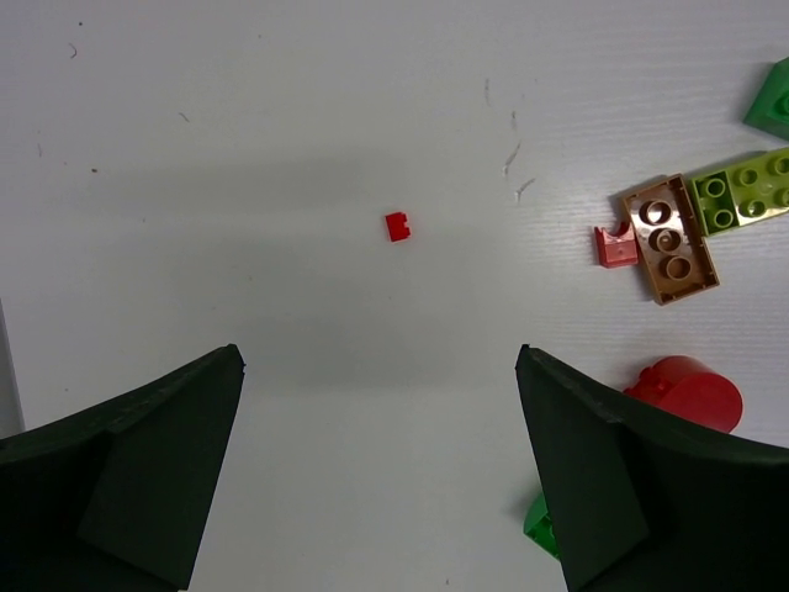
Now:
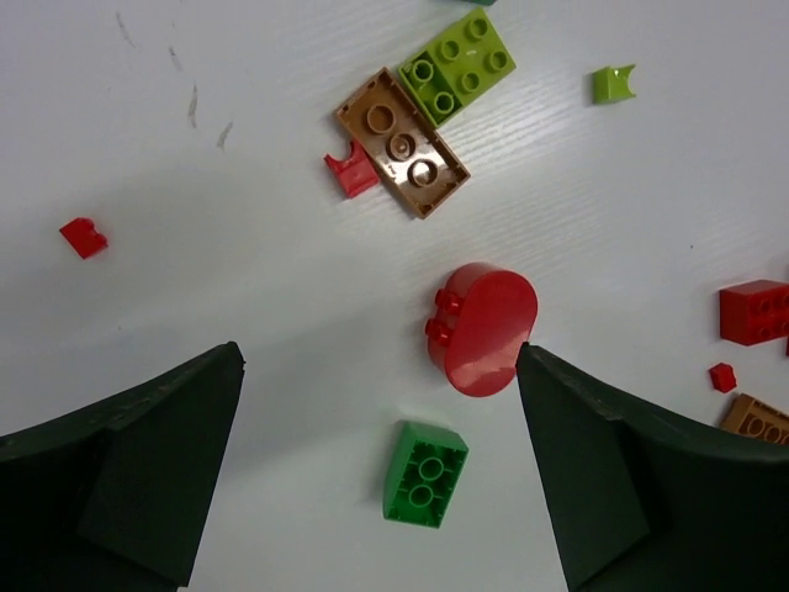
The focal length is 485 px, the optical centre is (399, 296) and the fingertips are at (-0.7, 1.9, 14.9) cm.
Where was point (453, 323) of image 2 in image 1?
[652, 401]
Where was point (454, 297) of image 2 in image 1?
[663, 380]
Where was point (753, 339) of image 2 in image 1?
out of view
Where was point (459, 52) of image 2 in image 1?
[755, 181]
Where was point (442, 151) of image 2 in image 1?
[701, 255]
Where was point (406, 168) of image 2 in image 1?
[662, 258]
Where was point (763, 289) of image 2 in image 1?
out of view
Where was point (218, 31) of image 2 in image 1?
[554, 109]
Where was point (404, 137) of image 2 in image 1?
[672, 233]
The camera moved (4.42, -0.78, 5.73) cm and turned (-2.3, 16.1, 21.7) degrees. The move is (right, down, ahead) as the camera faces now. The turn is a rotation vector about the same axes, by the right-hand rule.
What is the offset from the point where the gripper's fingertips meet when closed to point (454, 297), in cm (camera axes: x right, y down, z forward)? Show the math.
Match in image 1: (663, 380)
Lens distortion: small
Without the rotation = (663, 380) rotated by (2.3, -16.1, -21.7) degrees = (516, 284)
Disparity in x = 516 - 454 = 62 px
Pixels from centre = 516 - 399 = 117 px
Depth = (focal length × move right - pixels from centre × move ahead) / disparity = (485 × 4.42 - 117 × 5.73) / 62 = (2143.7 - 670.41) / 62 = 1473.29 / 62 = 23.8 cm
Right of the camera = (x - centre x) × depth / focal length = (454 - 399) × 23.8 / 485 = 2.7 cm
Down from the camera = (y - centre y) × depth / focal length = (297 - 296) × 23.8 / 485 = 0.0 cm
Offset = (right, down, depth) - fingertips = (2.7, 0.0, 23.8) - (-0.7, 1.9, 14.9) = (3.4, -1.9, 8.9) cm
Between the fingers? no
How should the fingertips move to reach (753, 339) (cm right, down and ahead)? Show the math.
Match in image 1: out of view, so can't triangulate
Depth by eye ≈ 28.0 cm
Right of the camera ≈ 20.8 cm
Down from the camera ≈ 2.5 cm
Offset = (right, down, depth) - fingertips = (20.8, 2.5, 28.0) - (-0.7, 1.9, 14.9) = (21.5, 0.6, 13.1) cm
Between the fingers? no
